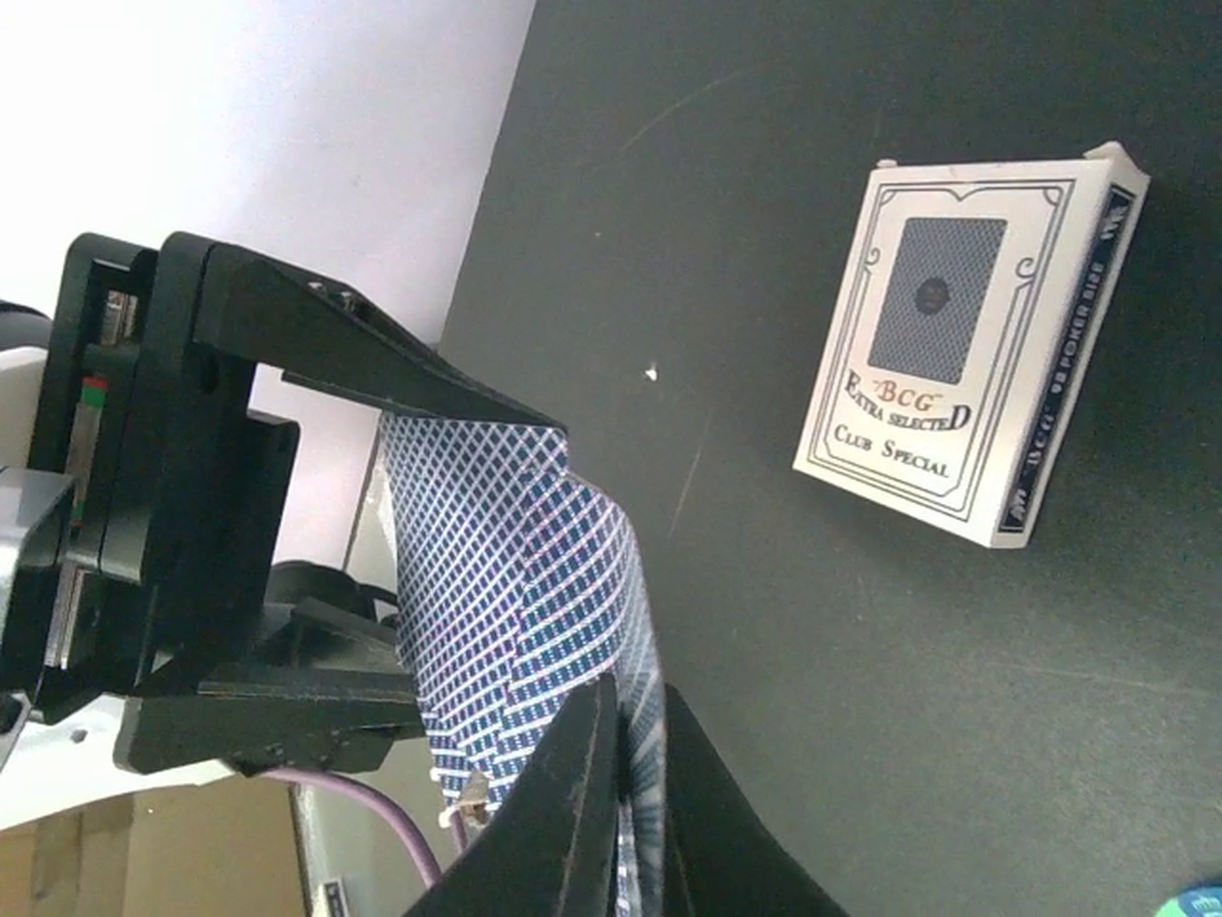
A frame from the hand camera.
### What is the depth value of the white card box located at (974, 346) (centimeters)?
It's 17.9 centimeters away.

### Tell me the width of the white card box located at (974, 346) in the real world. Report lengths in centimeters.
The white card box located at (974, 346): about 6.6 centimeters.

